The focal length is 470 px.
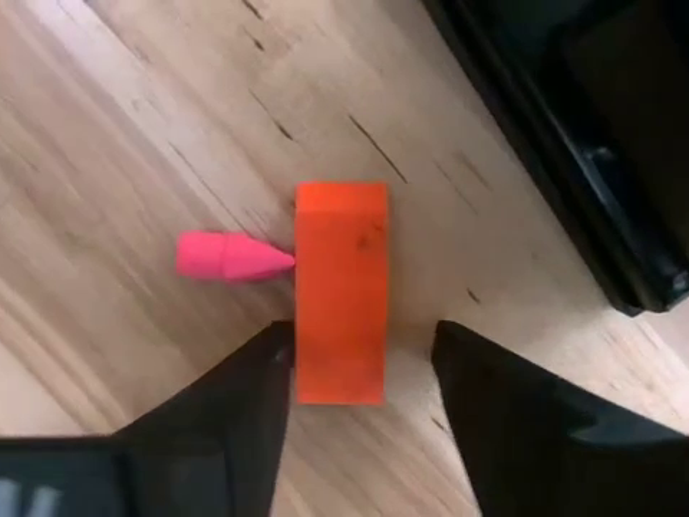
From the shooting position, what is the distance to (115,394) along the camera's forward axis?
0.350 ft

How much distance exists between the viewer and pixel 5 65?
9.6 cm

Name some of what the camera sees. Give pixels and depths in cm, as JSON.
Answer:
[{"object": "orange block", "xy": [340, 292], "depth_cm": 10.0}]

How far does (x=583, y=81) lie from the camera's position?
9.2cm

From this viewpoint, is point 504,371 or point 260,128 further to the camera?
point 260,128

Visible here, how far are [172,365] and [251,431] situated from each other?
0.047 meters

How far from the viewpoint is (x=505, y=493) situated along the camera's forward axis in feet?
0.245

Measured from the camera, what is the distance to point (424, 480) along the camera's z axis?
0.112 m

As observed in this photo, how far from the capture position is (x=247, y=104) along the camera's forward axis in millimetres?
100

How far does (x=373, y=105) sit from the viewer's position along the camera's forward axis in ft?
0.330

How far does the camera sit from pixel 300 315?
0.329ft

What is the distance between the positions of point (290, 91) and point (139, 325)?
0.206 feet

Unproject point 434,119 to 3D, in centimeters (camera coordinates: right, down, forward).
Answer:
(1.9, -3.0, 10.1)

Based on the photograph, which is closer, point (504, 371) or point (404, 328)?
point (504, 371)

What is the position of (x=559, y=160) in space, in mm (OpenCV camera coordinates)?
(44, -20, 97)

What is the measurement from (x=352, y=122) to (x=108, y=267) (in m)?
0.064

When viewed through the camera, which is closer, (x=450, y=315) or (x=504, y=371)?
(x=504, y=371)
